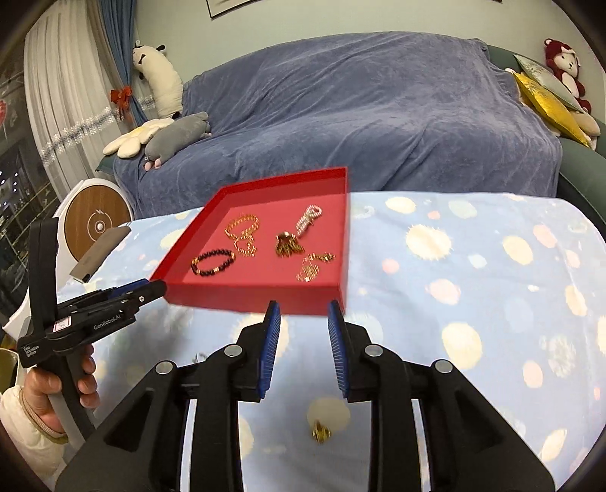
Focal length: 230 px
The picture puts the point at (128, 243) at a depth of 459 mm.
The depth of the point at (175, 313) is 266 mm.
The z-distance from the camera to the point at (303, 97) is 995 mm.
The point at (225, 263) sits 314 mm from the camera.
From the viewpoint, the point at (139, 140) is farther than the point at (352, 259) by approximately 754 mm.
